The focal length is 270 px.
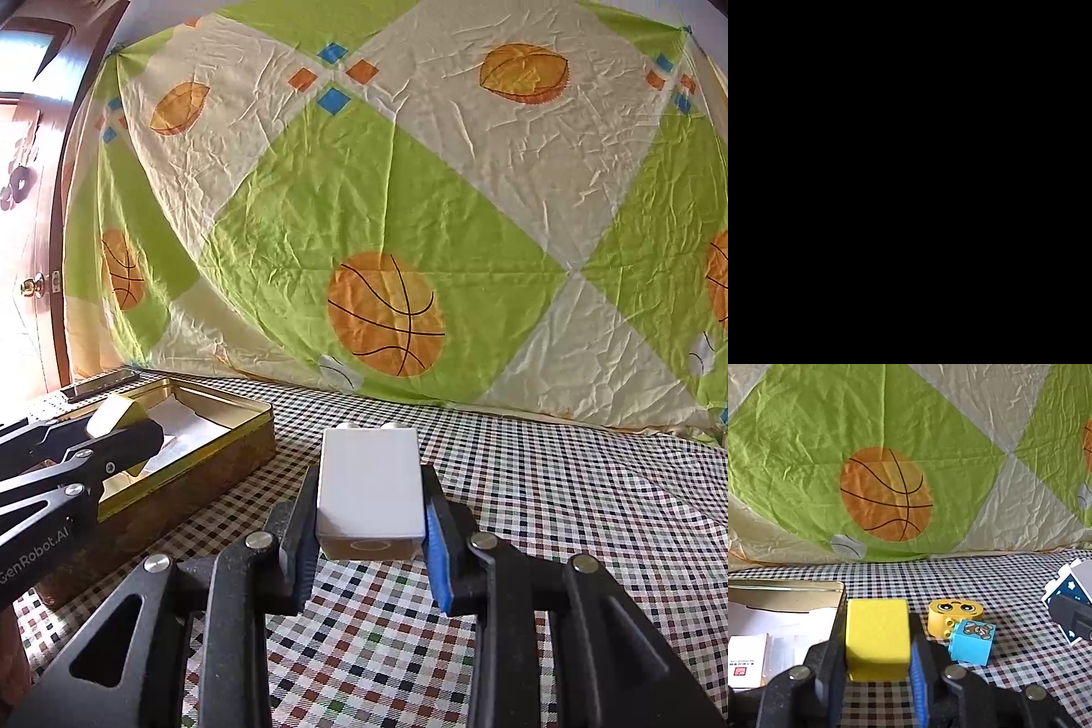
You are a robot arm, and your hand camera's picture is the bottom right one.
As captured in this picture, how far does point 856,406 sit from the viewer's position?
1.224 ft

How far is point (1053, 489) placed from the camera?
516mm

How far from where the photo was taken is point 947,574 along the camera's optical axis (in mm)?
452

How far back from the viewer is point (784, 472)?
1.229 ft

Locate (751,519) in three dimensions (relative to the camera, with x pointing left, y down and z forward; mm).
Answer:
(269, -47, 399)

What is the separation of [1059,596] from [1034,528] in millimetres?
435

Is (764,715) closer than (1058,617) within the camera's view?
Yes

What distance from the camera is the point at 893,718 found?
0.580 ft

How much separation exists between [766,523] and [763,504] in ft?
0.12

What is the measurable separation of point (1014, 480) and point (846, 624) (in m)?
0.48

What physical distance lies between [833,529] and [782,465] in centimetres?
13.6

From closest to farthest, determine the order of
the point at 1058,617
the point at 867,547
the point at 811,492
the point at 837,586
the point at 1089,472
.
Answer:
the point at 1058,617, the point at 837,586, the point at 811,492, the point at 867,547, the point at 1089,472

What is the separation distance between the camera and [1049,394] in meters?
0.46

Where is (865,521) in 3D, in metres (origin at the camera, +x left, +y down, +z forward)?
(0.073, -0.040, 0.431)

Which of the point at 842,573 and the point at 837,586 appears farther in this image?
the point at 842,573

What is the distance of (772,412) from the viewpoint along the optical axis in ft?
1.11

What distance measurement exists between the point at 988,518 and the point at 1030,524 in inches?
4.18

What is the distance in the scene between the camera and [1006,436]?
0.46m

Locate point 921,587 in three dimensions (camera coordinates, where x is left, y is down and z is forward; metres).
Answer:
(-0.018, 0.063, 0.406)

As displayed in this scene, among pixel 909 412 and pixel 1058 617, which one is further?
pixel 909 412

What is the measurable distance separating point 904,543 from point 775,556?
234mm

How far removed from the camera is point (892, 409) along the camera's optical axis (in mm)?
390

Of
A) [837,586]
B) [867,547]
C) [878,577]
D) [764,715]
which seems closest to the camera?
[764,715]
